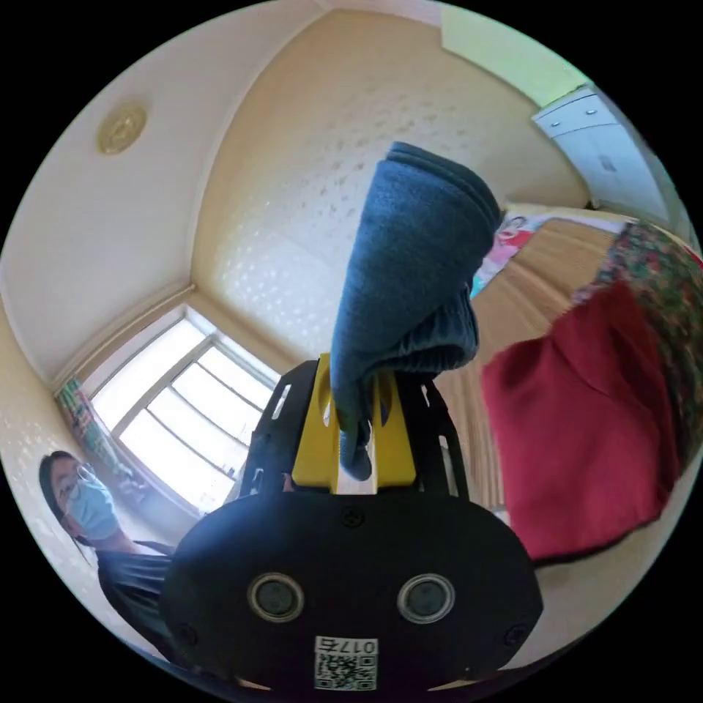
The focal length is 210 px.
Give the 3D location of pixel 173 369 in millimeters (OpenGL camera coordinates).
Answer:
(-2133, -123, -1956)

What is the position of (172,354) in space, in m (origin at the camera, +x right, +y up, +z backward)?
(-2.283, 0.068, -2.081)

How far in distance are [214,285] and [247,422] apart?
6.128 feet

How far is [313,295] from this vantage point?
2.037 metres

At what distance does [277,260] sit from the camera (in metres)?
1.917

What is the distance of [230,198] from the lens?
1.570 metres

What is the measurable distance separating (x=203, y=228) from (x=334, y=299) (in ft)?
6.455

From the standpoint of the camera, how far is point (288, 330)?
7.966ft

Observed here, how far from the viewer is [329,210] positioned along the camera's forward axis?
1478 millimetres

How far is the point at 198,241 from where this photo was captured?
199.7cm

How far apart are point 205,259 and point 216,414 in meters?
1.992

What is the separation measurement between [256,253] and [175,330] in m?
1.657

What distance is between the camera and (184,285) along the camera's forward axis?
234.7 cm

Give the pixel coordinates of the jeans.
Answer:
(408, 257)

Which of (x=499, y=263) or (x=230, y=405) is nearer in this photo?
(x=499, y=263)

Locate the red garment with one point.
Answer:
[586,431]

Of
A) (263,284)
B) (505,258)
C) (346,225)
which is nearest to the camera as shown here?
(505,258)

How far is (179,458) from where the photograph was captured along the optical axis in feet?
5.041

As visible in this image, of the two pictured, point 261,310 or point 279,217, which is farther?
point 261,310
